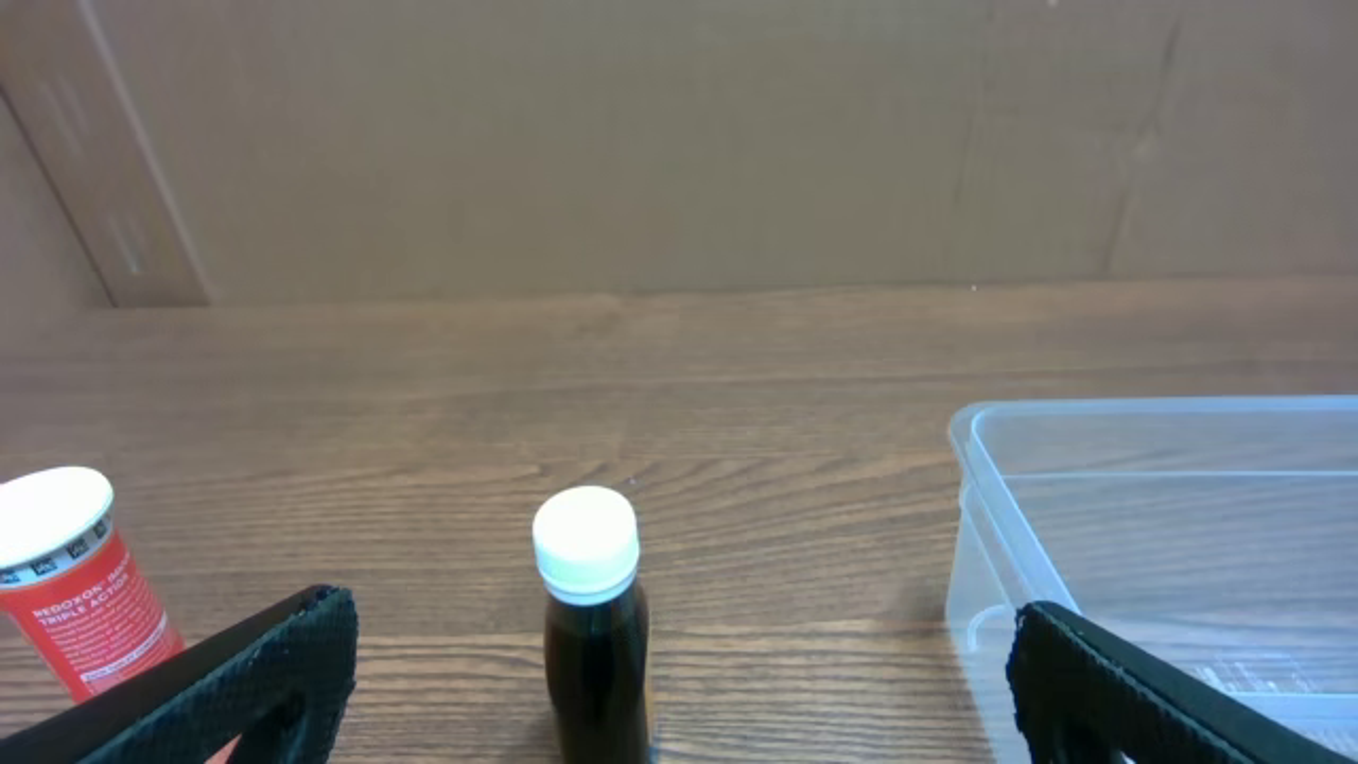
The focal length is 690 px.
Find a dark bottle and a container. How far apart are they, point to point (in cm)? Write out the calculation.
Dark bottle: pixel (586, 548), depth ≈ 18.7 cm
Container: pixel (1161, 510), depth ≈ 27.6 cm
Offset across the image ≈ 22.0 cm
Depth offset = 27.6 − 18.7 = 8.9 cm
Total distance = √(offset across the image² + depth offset²) = √(22.0² + 8.9²) = 23.7 cm
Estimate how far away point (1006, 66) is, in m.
0.527
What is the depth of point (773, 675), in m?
0.276
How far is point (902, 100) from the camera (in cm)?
53.9
